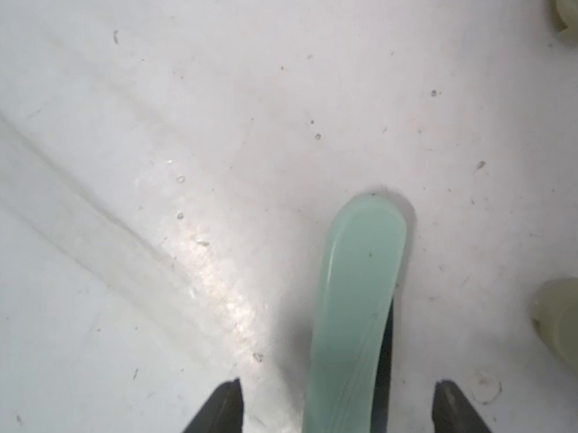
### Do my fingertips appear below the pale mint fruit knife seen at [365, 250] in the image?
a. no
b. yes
b

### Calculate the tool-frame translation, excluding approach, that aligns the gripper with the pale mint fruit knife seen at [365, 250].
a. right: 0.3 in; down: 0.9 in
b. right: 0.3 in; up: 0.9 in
b

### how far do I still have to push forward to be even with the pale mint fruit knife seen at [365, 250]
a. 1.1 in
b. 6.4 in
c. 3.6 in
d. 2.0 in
a

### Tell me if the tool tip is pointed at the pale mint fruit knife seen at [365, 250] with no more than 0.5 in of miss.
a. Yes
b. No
b

